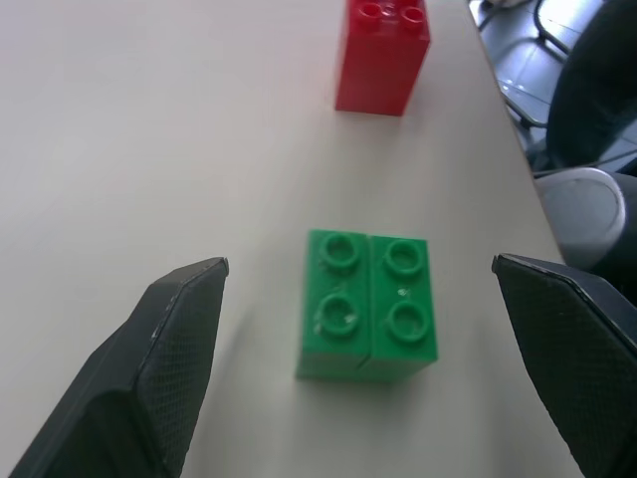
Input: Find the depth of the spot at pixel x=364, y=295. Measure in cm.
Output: 9.5 cm
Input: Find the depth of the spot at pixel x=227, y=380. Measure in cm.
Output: 11.2 cm
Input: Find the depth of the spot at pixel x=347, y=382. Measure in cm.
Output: 11.2 cm
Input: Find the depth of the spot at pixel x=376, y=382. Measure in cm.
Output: 11.1 cm
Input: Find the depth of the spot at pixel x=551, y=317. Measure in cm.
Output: 7.7 cm
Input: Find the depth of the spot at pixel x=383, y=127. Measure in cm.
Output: 16.3 cm
